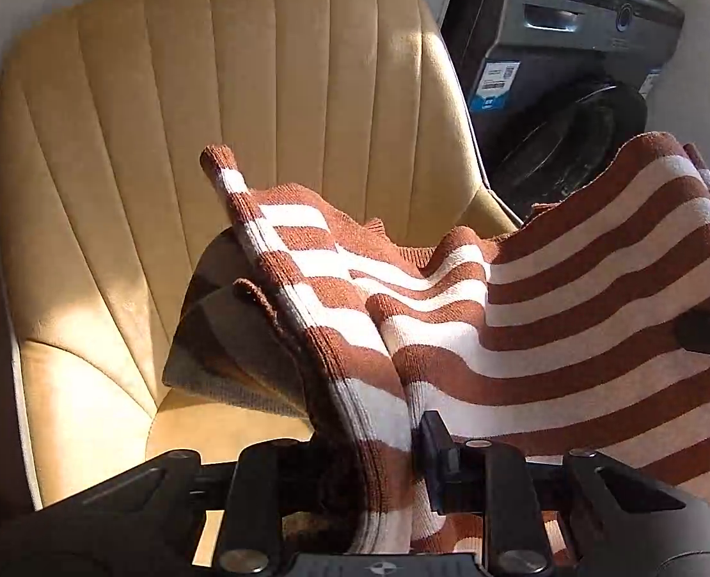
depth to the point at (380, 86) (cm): 41.3
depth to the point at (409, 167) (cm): 46.6
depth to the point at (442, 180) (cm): 47.3
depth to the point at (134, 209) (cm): 38.0
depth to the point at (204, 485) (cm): 8.6
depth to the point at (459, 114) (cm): 44.2
